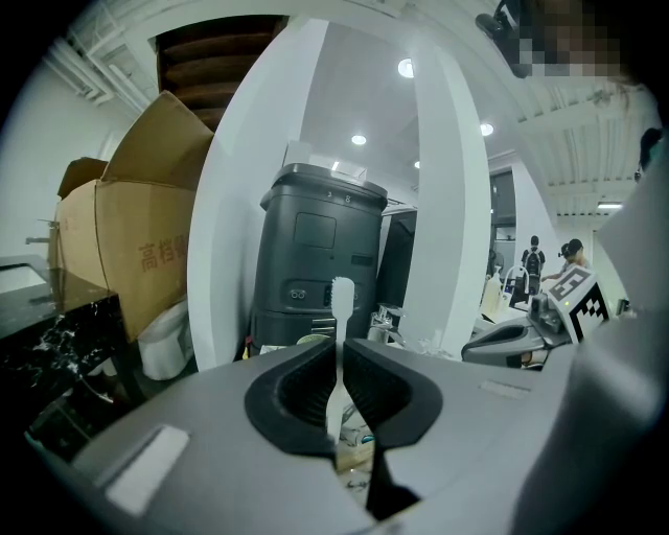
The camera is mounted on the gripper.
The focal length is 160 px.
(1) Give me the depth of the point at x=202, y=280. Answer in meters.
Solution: Estimated at 0.429 m.
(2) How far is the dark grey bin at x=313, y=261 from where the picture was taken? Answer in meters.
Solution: It's 0.583 m away.
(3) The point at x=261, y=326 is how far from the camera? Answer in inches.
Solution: 22.5 in from the camera.
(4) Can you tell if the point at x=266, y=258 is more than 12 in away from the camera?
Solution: Yes
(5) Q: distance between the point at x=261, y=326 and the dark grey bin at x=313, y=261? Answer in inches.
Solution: Somewhere around 13.1 in.
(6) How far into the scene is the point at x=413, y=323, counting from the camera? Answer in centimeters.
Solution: Approximately 58.4 cm.
